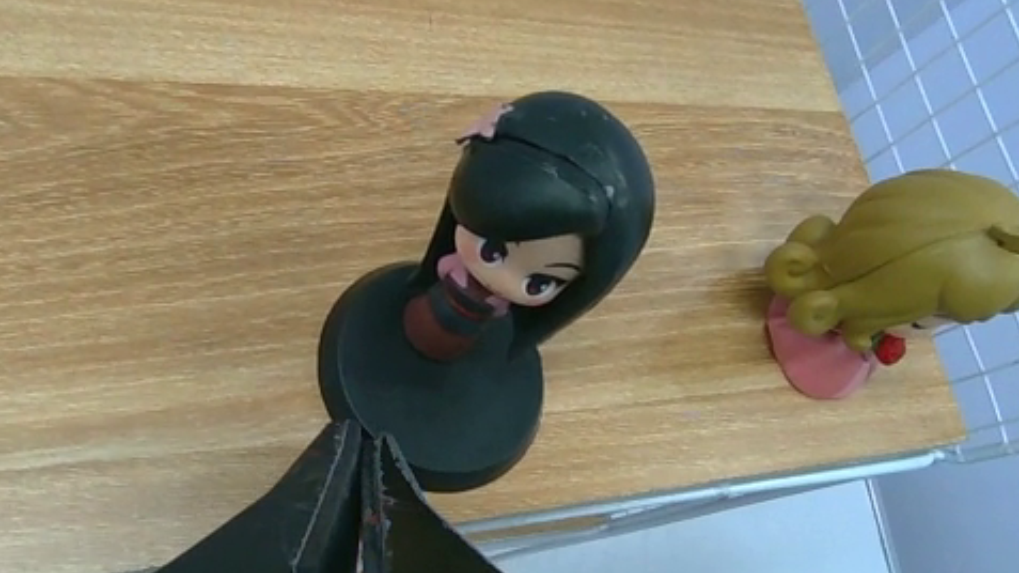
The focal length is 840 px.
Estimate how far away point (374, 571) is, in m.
0.085
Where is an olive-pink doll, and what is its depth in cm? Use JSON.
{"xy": [906, 268], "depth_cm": 15.9}
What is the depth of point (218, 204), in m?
0.164
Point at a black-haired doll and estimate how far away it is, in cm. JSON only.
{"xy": [532, 223], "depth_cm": 11.8}
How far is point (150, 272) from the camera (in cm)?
15.5
